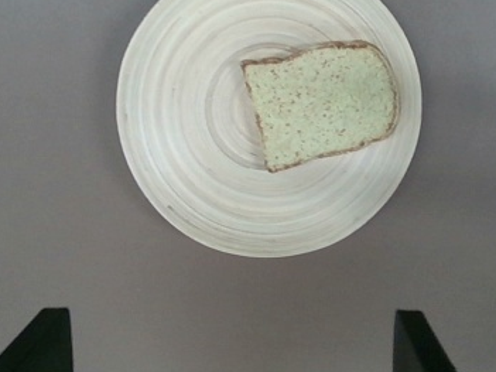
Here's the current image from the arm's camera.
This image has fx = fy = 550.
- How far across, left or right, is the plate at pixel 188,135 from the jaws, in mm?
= left by 71
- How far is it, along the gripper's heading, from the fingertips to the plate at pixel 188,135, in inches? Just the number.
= 15.8
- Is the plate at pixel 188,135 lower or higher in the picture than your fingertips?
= higher
